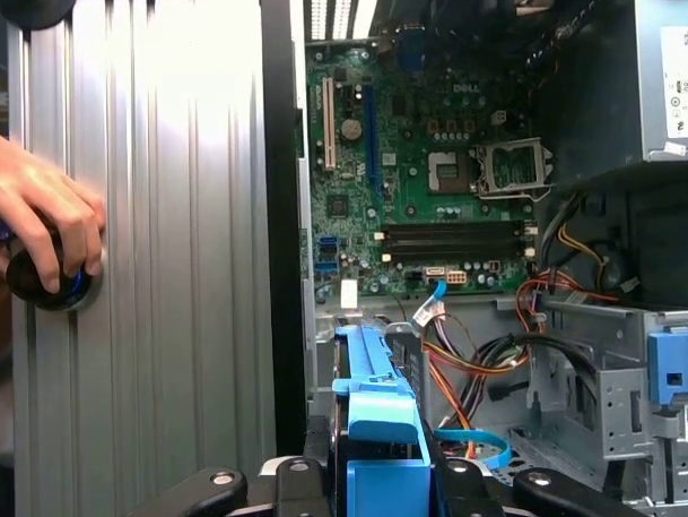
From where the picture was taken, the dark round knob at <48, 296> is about 38.8 centimetres away.
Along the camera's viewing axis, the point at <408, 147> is 43.8 centimetres out.
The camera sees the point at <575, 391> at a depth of 39.6 centimetres.
